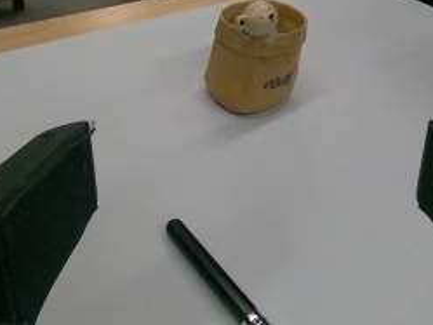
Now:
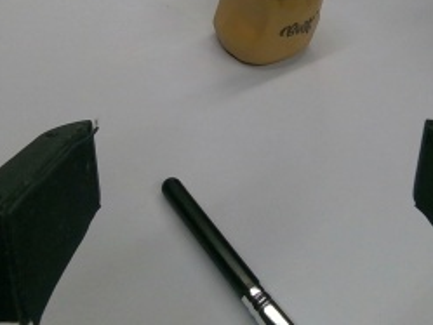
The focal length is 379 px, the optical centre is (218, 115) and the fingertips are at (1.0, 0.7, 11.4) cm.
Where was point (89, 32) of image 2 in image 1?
[92, 90]
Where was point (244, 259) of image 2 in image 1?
[241, 289]
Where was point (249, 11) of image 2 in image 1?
[236, 68]
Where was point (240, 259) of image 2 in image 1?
[238, 289]
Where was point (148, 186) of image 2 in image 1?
[153, 227]
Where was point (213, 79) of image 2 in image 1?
[206, 128]
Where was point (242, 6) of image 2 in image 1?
[230, 64]
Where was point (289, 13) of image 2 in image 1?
[271, 69]
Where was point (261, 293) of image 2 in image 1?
[258, 318]
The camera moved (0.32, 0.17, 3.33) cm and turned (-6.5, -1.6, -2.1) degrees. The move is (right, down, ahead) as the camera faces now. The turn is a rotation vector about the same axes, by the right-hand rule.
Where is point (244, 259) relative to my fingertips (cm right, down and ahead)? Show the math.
Match in image 1: (241, 289)
Lens distortion: small
Corrected for the turn = (241, 289) rotated by (6.5, 1.6, 2.1) degrees = (245, 240)
Parallax in y = 240 − 259 = -19 px
Pixels from centre = 240 − 115 = 125 px
Depth = (focal length × move down − pixels from centre × move ahead) ÷ parallax = (379 × 0.17 − 125 × 3.33) ÷ (-19) = (64.43 − 416.25) ÷ (-19) = -351.82 ÷ (-19) = 18.5 cm
Right of the camera = (x − centre x) × depth ÷ focal length = (244 − 218) × 18.5 ÷ 379 = 1.3 cm
Down from the camera = (y − centre y) × depth ÷ focal length = (259 − 115) × 18.5 ÷ 379 = 7.0 cm
Offset = (right, down, depth) − fingertips = (1.3, 7.0, 18.5) − (1.0, 0.7, 11.4) = (0.3, 6.3, 7.1) cm
Between the fingers? no
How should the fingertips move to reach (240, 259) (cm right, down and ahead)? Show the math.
Match in image 1: (238, 289)
Lens distortion: small
Corrected for the turn = (238, 289) rotated by (6.5, 1.6, 2.1) degrees = (242, 240)
Parallax in y = 240 − 259 = -19 px
Pixels from centre = 240 − 115 = 125 px
Depth = (focal length × move down − pixels from centre × move ahead) ÷ parallax = (379 × 0.17 − 125 × 3.33) ÷ (-19) = (64.43 − 416.25) ÷ (-19) = -351.82 ÷ (-19) = 18.5 cm
Right of the camera = (x − centre x) × depth ÷ focal length = (240 − 218) × 18.5 ÷ 379 = 1.1 cm
Down from the camera = (y − centre y) × depth ÷ focal length = (259 − 115) × 18.5 ÷ 379 = 7.0 cm
Offset = (right, down, depth) − fingertips = (1.1, 7.0, 18.5) − (1.0, 0.7, 11.4) = (0.1, 6.3, 7.1) cm
Between the fingers? no
